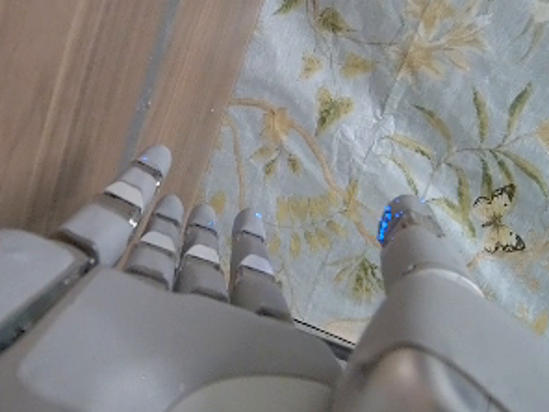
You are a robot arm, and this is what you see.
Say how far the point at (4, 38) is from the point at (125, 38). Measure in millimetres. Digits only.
80
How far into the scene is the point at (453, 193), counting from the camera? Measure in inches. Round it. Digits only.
20
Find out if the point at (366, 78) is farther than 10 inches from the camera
Yes.
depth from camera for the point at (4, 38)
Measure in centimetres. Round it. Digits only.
13
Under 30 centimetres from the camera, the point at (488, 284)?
No.
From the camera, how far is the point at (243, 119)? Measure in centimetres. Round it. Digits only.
51
